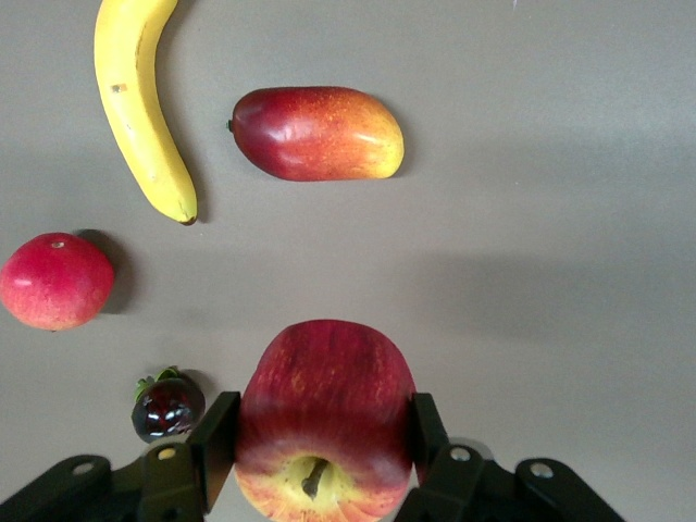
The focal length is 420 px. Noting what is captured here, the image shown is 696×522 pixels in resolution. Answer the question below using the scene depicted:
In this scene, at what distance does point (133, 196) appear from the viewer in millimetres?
360

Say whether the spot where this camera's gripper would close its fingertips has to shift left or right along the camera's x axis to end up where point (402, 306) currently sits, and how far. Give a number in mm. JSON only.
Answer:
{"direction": "right", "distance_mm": 54}

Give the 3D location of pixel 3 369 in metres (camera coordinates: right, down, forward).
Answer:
(-0.357, 0.106, 0.429)

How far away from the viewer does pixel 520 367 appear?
0.357m

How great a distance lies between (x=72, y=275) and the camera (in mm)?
328

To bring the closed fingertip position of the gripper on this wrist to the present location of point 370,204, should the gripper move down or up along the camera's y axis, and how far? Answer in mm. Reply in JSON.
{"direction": "up", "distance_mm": 110}

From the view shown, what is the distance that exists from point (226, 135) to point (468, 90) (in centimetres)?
18.8

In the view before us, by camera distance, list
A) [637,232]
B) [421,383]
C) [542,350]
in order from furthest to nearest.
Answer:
[421,383] > [542,350] > [637,232]

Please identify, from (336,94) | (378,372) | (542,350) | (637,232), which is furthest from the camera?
(542,350)

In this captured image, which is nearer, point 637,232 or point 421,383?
point 637,232

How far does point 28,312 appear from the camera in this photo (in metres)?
0.322

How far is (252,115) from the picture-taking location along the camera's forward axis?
0.278 m

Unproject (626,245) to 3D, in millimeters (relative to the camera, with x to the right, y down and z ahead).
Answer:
(210, -16, 319)

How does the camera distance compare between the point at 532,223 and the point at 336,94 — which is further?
the point at 532,223

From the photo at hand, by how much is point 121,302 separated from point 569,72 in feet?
1.365

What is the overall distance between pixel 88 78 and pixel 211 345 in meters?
0.245

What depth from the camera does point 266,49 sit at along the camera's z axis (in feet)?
1.029

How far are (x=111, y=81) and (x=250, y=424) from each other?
0.925 feet

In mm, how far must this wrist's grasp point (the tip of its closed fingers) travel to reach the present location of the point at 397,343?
208

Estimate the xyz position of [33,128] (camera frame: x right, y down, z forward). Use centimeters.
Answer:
(-27.0, -11.6, 35.4)

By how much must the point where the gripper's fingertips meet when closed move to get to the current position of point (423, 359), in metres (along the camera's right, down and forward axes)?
(0.073, 0.019, 0.202)

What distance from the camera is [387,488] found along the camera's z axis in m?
0.135

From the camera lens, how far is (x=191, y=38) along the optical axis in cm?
31.9

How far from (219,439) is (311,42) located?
0.923 ft

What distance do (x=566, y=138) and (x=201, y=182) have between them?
285 millimetres

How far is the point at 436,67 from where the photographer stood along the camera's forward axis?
30.2cm

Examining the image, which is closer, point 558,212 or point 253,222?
point 558,212
